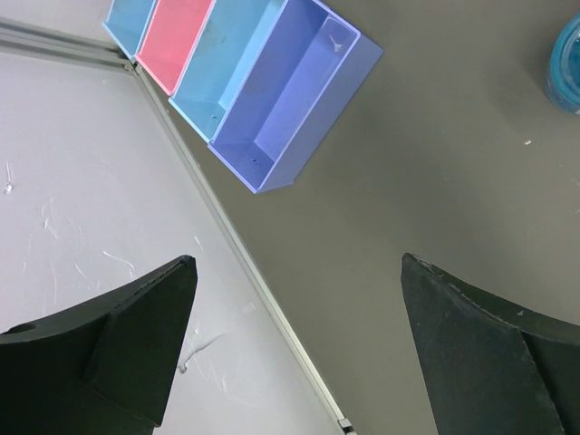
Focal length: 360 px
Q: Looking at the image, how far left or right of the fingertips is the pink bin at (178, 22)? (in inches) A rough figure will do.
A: 6 in left.
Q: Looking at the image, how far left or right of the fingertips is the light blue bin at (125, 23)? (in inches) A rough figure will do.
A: 8 in left.
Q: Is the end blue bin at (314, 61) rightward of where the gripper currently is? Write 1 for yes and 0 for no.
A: 1
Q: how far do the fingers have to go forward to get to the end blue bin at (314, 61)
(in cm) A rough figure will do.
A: Approx. 28 cm.
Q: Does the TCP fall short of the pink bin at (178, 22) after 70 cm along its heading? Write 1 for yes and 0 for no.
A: 0
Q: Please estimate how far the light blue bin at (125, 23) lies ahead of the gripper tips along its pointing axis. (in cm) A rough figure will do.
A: About 38 cm.
